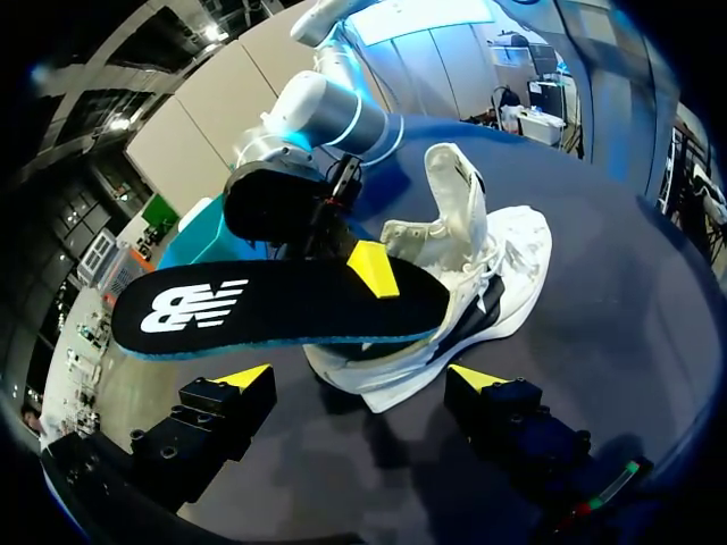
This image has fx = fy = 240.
10 cm — is pixel (390, 363) closer than that to the camera? Answer yes or no.
Answer:
No.
Pixel (365, 367) — depth? [cm] Roughly is fine.
Answer:
About 17 cm.
Is pixel (486, 112) nearer than 93 cm to the camera or not? Answer yes or no.
Answer:
No.
Estimate the true distance between pixel (390, 363) and pixel (194, 154). [cm] Roughly is fine.
Answer:
About 258 cm.
How much farther than pixel (394, 196) is pixel (383, 177) from the camera? [cm] Roughly is fine.
Answer:
About 7 cm.
Of pixel (194, 154) and pixel (412, 252), is the latter farther from the camera? Answer yes or no.
Answer:
No.
